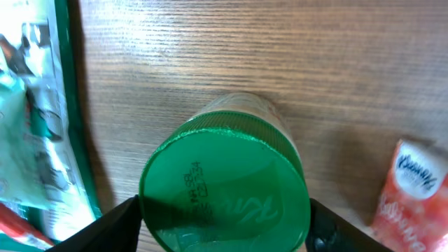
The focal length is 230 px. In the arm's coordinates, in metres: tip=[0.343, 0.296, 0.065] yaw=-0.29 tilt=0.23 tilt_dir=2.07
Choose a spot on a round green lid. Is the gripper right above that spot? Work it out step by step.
Round green lid: at (225, 199)
Spot straight below the gripper: (221, 208)
Gap right in the image ≈ 0.004 m
Gap up in the image ≈ 0.013 m
Image right, in the arm's axes = (cos(yaw), sin(yaw)) = (cos(-0.29), sin(-0.29)) = (0.958, -0.286)
Image up, in the arm's axes = (-sin(yaw), cos(yaw)) = (0.286, 0.958)
Move = gap right × image right + gap up × image up = 0.004 × (0.958, -0.286) + 0.013 × (0.286, 0.958) = (0.008, 0.011) m
New position = tip + move = (0.343, 0.296) + (0.008, 0.011) = (0.351, 0.307) m
Length of the move = √(0.008² + 0.011²) = 0.014 m
Lined up (within 0.02 m)? 0.014 < 0.02, so yes
